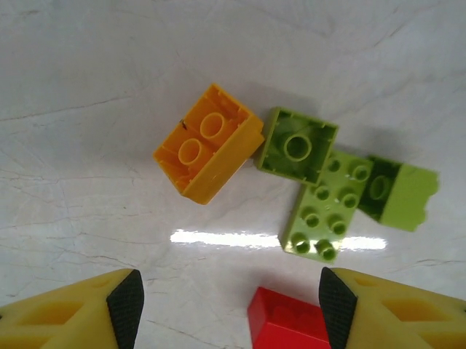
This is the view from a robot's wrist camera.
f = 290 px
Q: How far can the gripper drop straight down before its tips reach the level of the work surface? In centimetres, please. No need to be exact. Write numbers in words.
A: Seven centimetres
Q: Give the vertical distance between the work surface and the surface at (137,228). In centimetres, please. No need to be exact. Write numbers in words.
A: Zero centimetres
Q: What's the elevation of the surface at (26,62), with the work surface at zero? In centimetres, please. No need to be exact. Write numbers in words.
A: Zero centimetres
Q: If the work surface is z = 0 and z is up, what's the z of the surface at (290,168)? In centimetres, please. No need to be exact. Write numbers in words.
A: Two centimetres
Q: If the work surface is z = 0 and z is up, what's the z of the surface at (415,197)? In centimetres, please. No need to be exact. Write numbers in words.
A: Three centimetres
